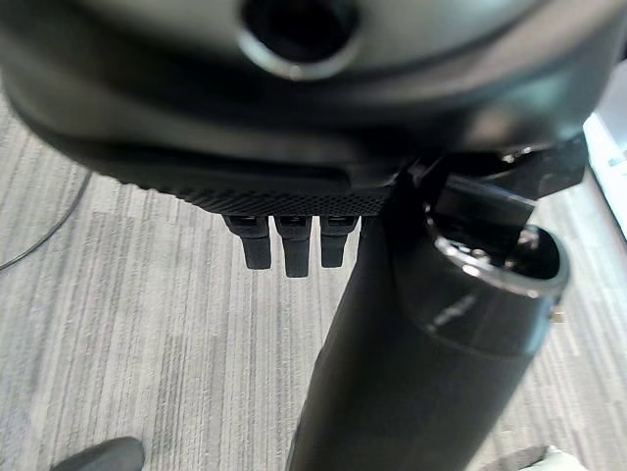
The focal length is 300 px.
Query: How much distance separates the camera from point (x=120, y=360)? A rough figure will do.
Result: 53 cm
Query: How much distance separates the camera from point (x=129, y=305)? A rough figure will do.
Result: 56 cm
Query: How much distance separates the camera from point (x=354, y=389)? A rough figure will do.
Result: 8 cm
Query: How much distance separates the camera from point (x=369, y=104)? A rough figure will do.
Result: 5 cm
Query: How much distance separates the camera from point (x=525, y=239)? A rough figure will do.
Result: 7 cm
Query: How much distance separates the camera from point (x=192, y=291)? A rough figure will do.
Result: 60 cm
